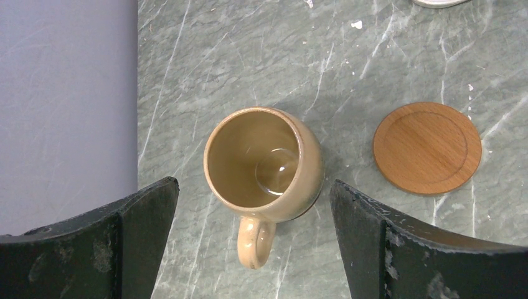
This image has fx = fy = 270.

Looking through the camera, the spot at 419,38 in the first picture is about 283 millimeters away.
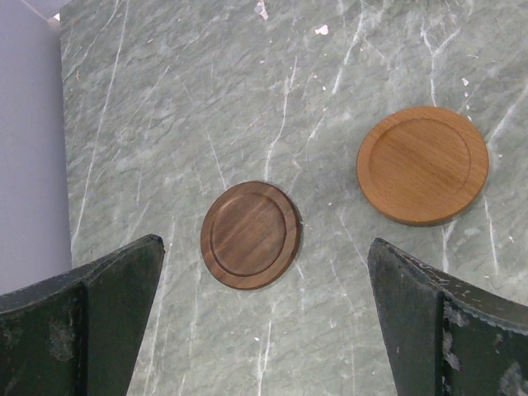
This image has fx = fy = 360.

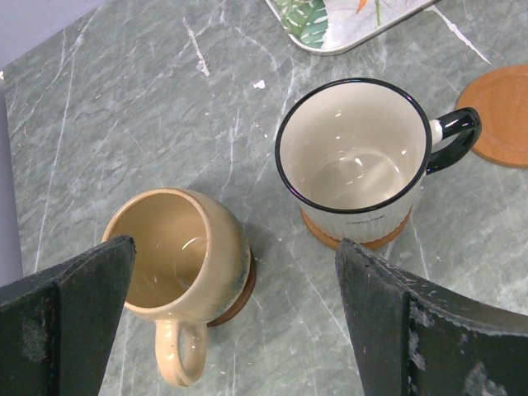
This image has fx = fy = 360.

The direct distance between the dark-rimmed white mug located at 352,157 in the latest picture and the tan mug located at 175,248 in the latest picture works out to 166 millimeters.
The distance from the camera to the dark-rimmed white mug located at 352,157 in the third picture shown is 276 millimeters.
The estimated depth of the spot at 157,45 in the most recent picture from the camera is 434 millimeters.
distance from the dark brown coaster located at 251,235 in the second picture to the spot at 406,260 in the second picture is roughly 192 millimeters
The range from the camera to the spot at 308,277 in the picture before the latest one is 270 millimeters.
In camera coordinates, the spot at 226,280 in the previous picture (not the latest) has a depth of 289 millimeters.
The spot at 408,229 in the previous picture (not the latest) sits 250 millimeters from the camera.
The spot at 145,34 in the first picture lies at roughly 433 millimeters from the camera.
